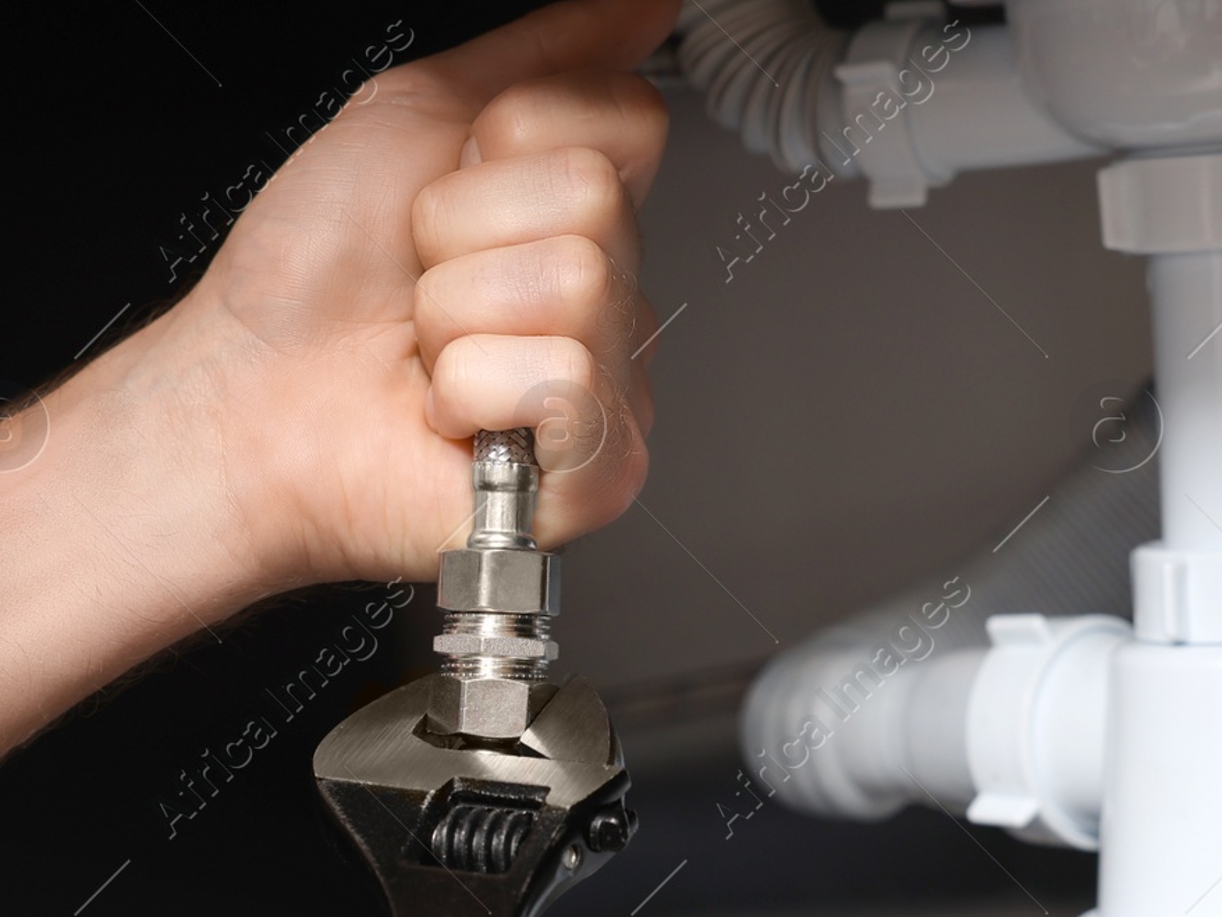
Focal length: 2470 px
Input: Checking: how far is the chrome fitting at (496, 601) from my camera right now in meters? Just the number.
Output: 0.488
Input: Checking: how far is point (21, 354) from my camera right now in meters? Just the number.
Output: 0.659
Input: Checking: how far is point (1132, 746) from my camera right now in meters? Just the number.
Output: 0.559
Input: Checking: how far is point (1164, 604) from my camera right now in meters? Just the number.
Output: 0.557
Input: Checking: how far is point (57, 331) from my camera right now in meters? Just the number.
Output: 0.665
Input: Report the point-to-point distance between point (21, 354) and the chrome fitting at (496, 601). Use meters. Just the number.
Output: 0.239
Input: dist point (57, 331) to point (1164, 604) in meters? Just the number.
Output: 0.313
